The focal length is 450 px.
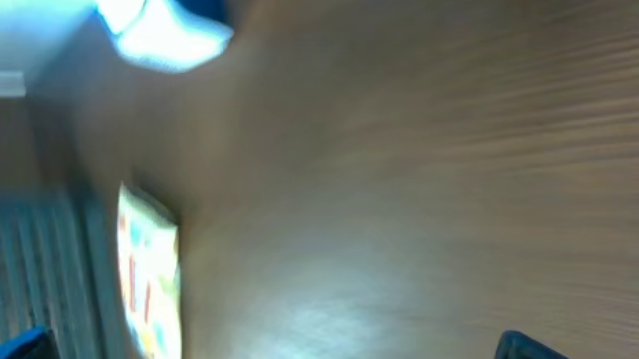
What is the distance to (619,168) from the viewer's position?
0.179 metres

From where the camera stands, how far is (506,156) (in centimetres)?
20.8

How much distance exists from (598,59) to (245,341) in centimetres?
32.7

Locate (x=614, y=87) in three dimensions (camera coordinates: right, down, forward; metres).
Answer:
(0.109, -0.034, 0.177)

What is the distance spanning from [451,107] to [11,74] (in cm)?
102.1

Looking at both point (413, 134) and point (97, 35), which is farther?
point (97, 35)

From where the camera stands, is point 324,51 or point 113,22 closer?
point 324,51

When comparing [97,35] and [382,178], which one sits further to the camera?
[97,35]

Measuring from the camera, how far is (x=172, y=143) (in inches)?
17.55

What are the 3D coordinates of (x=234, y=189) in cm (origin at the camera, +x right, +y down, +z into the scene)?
(-7.2, 0.8, 37.1)

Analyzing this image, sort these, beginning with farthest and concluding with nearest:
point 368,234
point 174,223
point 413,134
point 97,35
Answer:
point 97,35 → point 174,223 → point 368,234 → point 413,134

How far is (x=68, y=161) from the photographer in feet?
2.470

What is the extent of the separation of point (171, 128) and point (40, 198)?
27.8cm

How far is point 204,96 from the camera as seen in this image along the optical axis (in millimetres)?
389

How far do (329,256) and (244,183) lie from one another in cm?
10.4

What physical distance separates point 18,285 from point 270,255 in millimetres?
420

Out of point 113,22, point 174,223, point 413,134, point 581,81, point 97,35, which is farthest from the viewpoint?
point 97,35

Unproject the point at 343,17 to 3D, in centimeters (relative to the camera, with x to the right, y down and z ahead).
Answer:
(1.3, -9.5, 26.6)

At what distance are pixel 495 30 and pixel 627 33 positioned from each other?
0.159 ft

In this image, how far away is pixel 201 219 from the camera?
42.0 cm

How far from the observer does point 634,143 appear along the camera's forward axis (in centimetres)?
17.5

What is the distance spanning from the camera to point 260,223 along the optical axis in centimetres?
35.0

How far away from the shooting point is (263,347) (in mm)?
367
